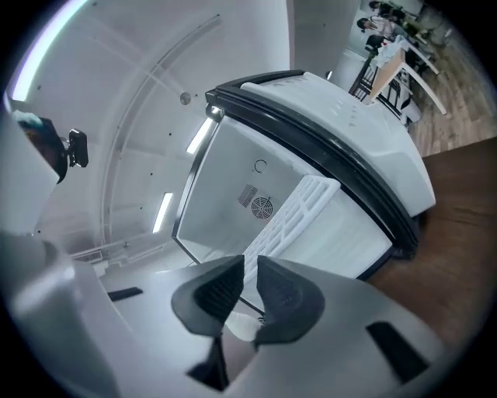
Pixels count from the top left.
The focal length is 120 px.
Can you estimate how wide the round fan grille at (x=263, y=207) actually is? 3.3 inches
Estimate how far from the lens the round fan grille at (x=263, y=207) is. 17.0 inches
